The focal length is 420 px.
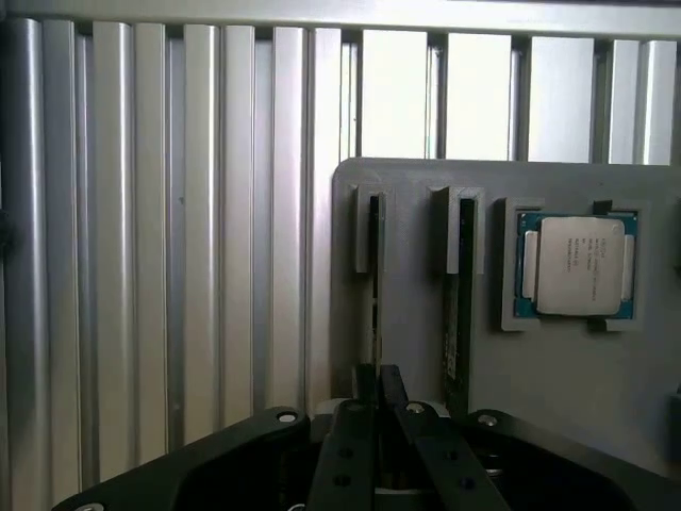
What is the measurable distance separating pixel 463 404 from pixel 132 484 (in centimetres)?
12.7

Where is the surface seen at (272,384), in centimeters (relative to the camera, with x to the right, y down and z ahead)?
(-3.1, 5.7, 19.2)

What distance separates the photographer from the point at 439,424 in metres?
0.101

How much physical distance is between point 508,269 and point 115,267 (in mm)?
172

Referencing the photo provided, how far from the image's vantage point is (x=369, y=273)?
18.3cm

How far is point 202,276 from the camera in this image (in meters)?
0.190

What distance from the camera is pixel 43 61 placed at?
0.604 feet

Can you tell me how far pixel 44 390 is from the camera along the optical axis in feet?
0.617

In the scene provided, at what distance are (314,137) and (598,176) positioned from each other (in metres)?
0.129

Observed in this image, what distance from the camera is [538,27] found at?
0.190 m

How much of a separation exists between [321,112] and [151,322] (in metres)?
0.122

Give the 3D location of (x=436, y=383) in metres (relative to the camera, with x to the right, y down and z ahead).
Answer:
(0.043, 0.055, 0.187)

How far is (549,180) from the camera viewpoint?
185mm

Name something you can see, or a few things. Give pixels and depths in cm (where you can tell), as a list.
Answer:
- grey holder (415, 319): 18.5 cm
- dark card (460, 308): 17.2 cm
- ram (376, 285)

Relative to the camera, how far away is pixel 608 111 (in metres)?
0.194
